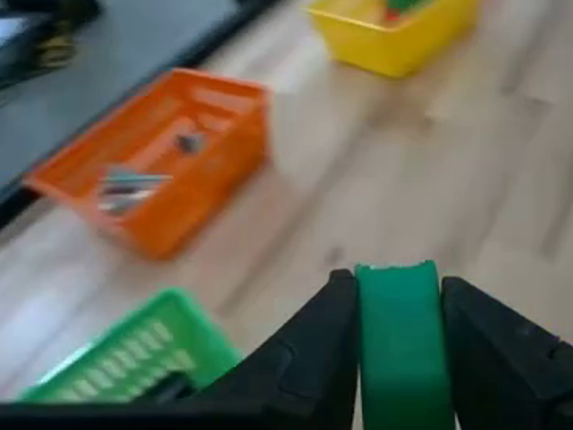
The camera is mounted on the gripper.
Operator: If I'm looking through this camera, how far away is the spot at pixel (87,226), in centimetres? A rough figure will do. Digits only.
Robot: 41
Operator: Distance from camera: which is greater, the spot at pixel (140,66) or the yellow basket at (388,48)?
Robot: spot at pixel (140,66)
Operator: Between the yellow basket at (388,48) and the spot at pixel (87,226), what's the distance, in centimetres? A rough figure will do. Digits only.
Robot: 28
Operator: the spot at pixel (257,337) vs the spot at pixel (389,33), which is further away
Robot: spot at pixel (389,33)
